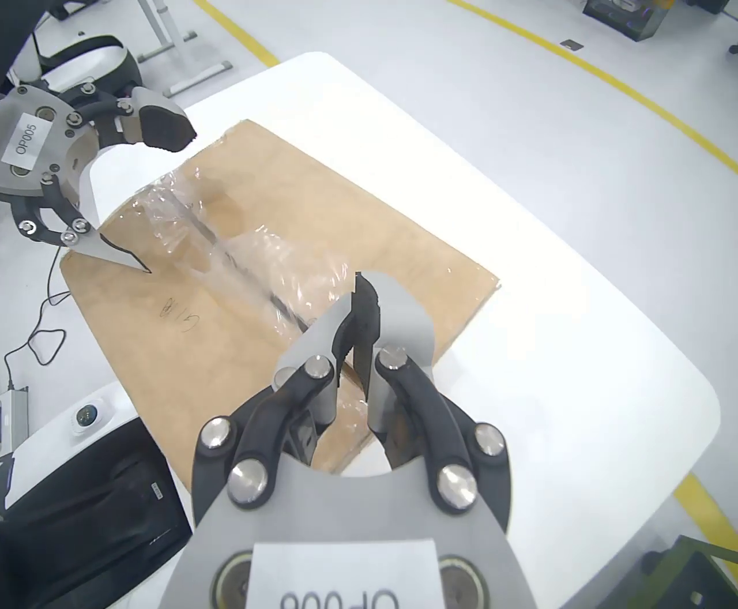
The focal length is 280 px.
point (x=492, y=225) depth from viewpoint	40.1 cm
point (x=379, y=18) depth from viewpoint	183.8 cm
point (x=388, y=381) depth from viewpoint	8.1 cm
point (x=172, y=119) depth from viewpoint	20.2 cm
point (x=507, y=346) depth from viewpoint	33.3 cm
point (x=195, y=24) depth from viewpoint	202.1 cm
